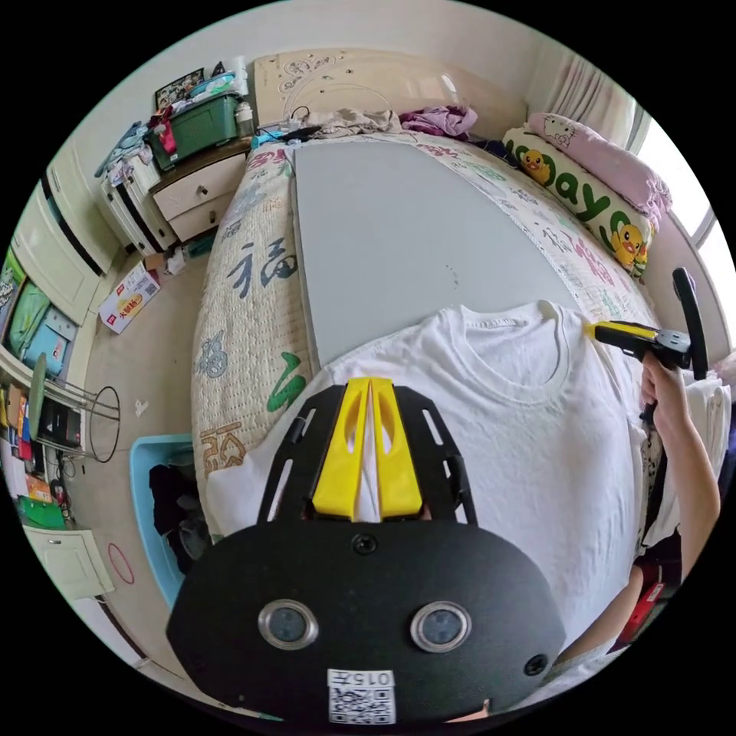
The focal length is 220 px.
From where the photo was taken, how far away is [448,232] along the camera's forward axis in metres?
0.306

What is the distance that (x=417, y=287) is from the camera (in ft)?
0.829

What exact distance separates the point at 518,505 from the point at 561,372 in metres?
0.183

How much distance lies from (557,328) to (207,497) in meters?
0.518

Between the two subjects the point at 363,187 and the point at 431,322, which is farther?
the point at 363,187

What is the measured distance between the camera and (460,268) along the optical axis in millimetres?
274

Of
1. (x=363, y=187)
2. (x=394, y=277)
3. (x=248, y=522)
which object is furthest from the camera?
(x=363, y=187)

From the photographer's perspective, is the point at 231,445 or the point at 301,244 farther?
the point at 301,244

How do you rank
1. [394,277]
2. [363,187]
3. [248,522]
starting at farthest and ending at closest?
[363,187]
[394,277]
[248,522]

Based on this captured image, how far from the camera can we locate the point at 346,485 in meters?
0.067

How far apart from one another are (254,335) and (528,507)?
0.378 m

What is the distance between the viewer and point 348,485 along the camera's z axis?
0.219ft

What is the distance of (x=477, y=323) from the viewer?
23.0cm

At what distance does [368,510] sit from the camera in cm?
16.3

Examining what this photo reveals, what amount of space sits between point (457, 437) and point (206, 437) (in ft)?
0.908

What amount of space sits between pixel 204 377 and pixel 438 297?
31.8cm

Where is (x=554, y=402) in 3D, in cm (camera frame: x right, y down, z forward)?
(22.8, 3.2, 21.0)

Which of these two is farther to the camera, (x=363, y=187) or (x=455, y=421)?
(x=363, y=187)

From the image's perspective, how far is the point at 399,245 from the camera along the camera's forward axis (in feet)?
0.921

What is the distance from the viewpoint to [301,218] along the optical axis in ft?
0.973

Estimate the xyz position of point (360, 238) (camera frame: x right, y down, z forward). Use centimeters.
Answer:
(-1.6, -20.3, 28.1)

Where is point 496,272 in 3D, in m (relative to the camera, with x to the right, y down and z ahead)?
(0.195, -0.162, 0.281)

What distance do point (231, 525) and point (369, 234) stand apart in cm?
41.8
